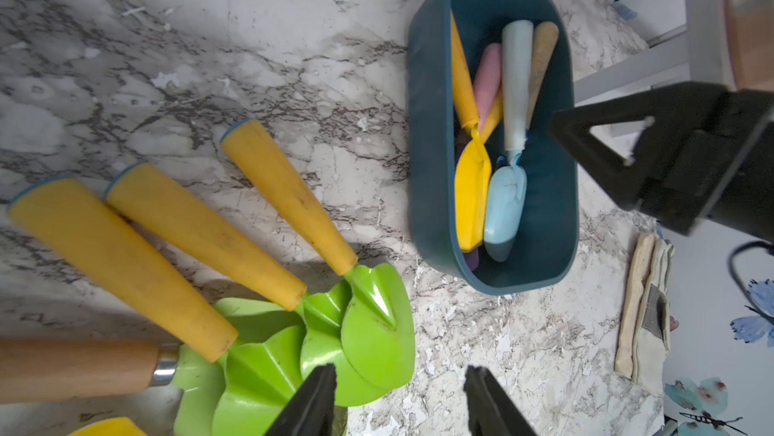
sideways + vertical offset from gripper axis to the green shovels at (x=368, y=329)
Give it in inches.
To line the gripper up with the green shovels at (x=368, y=329) in its own frame, it should move 0.8 inches to the left and 2.3 inches down.

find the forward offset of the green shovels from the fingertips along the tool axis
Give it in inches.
Counting only the direction the gripper points, the green shovels are ahead of the jaw tips by 3.0 inches.

